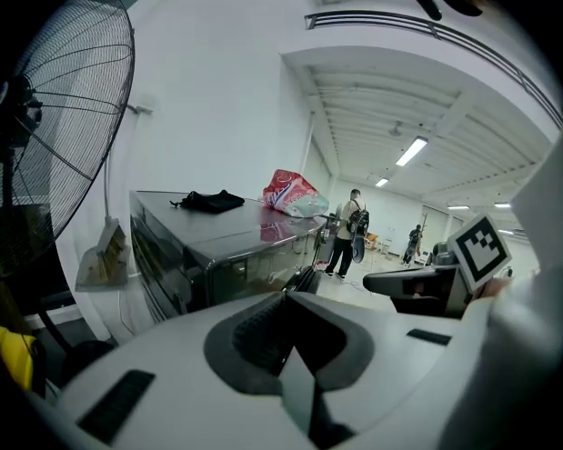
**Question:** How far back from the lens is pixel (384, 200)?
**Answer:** 4.19 m

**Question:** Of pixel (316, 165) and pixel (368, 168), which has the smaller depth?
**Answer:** pixel (316, 165)

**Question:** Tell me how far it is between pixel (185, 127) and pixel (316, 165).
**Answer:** 3.18 m

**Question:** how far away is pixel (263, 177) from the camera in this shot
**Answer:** 1.33 m

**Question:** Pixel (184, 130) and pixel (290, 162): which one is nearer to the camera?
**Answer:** pixel (184, 130)

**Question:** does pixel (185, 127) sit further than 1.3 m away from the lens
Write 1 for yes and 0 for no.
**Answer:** 0

